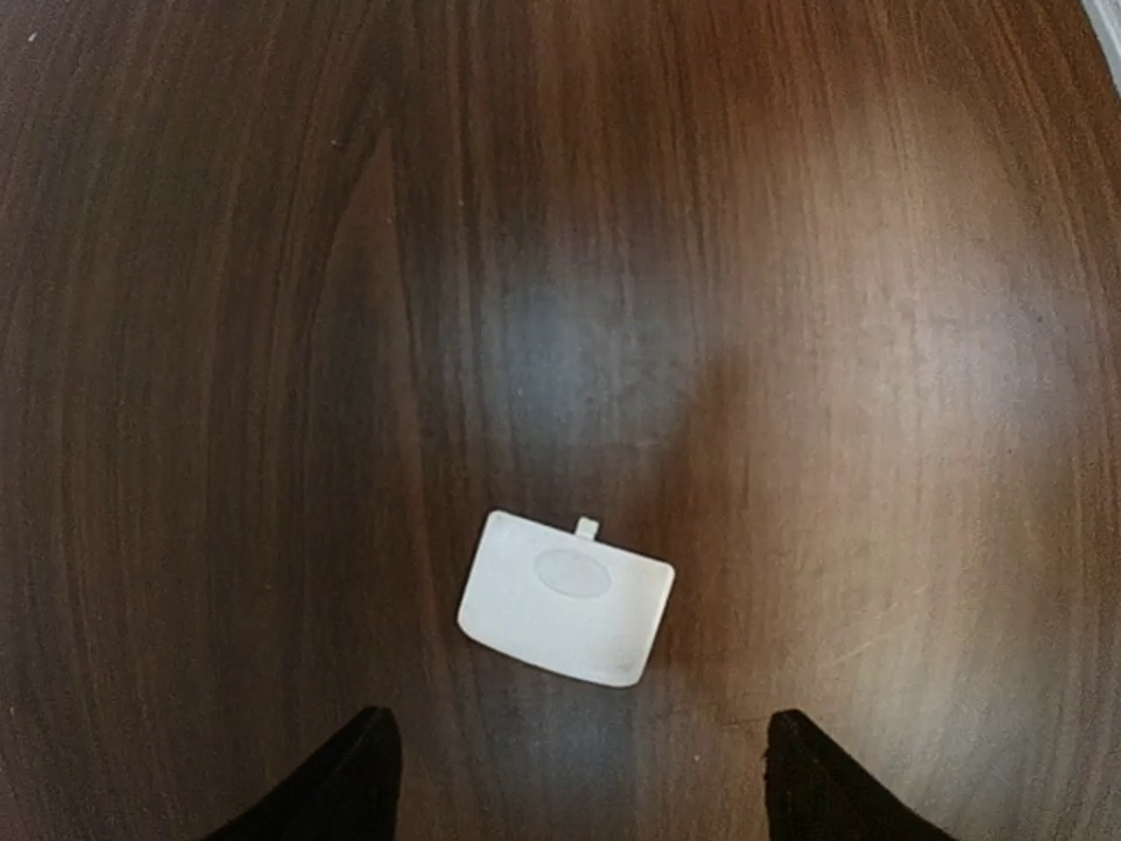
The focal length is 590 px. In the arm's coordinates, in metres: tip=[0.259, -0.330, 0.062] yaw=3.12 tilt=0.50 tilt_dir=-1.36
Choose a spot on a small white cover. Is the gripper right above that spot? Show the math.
Small white cover: at (566, 603)
Spot straight below the gripper: (605, 660)
Gap right in the picture ≈ -0.010 m
Gap up in the picture ≈ 0.015 m
Picture right, in the arm's axes = (cos(yaw), sin(yaw)) = (cos(3.12), sin(3.12)) = (-1.000, 0.022)
Picture up, in the arm's axes = (-sin(yaw), cos(yaw)) = (-0.022, -1.000)
Move = gap right × picture right + gap up × picture up = -0.010 × (-1.000, 0.022) + 0.015 × (-0.022, -1.000) = (0.010, -0.015) m
Target = tip + move = (0.259, -0.330) + (0.010, -0.015) = (0.269, -0.345) m
Distance to move = √(0.010² + (-0.015)²) = 0.018 m
Lined up (within 0.02 m)? 0.018 < 0.02, so yes
